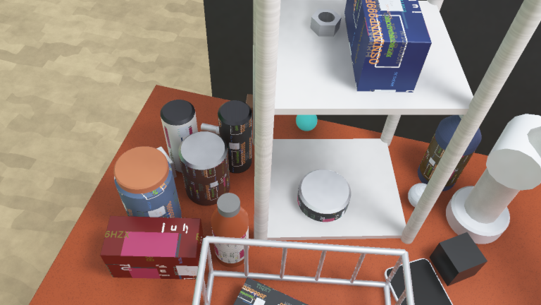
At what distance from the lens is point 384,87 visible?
0.525m

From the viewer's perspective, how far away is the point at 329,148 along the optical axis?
0.857 metres

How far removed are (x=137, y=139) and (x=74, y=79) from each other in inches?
45.77

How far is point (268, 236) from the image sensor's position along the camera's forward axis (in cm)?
74.7

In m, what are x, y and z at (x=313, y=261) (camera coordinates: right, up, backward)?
(0.066, -0.168, -0.734)

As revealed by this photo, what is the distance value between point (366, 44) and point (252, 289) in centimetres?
37.0

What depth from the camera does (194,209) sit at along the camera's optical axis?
0.784 meters

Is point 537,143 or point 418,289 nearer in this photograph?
point 537,143

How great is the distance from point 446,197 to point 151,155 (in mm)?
495

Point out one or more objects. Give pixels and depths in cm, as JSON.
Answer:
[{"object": "box", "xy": [153, 247], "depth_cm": 65.7}, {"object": "block", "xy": [457, 258], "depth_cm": 68.9}, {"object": "jar", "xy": [146, 183], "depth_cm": 64.1}, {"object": "can", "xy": [205, 167], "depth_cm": 70.3}]

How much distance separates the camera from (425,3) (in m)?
0.637

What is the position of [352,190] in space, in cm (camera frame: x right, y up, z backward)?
(13.9, -6.5, -80.3)

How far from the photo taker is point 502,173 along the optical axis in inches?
25.09

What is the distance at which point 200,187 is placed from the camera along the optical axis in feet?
2.429

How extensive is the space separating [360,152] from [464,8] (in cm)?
41.4

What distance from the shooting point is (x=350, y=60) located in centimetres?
56.2

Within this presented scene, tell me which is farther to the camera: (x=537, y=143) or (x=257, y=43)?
(x=537, y=143)
